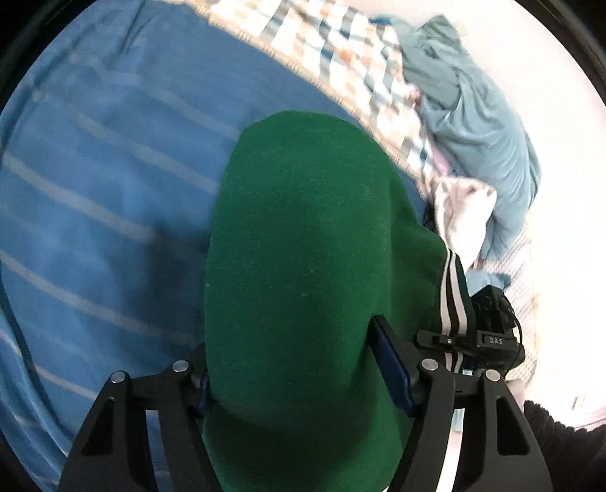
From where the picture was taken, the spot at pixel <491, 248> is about 706 millimeters away.
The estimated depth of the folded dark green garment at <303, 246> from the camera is 85 millimeters.
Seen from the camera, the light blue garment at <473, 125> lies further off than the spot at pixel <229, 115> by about 203 millimeters.
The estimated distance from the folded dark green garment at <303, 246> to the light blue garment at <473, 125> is 667 millimeters.
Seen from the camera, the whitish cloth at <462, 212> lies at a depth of 471 millimeters.
